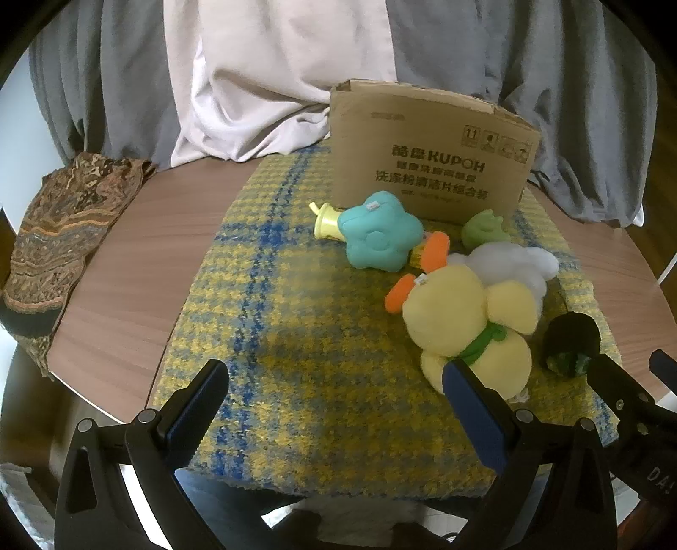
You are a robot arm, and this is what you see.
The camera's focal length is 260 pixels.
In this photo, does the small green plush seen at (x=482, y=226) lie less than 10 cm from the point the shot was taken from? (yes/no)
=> No.
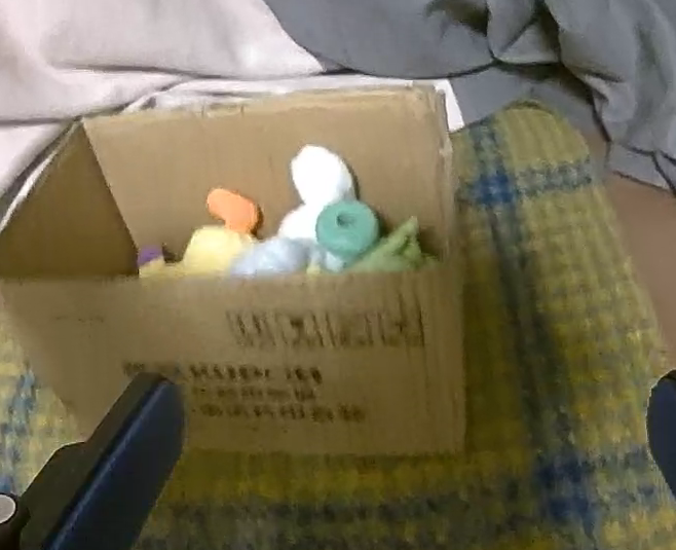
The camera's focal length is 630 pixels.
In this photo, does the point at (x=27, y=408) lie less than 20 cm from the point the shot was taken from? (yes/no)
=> No.
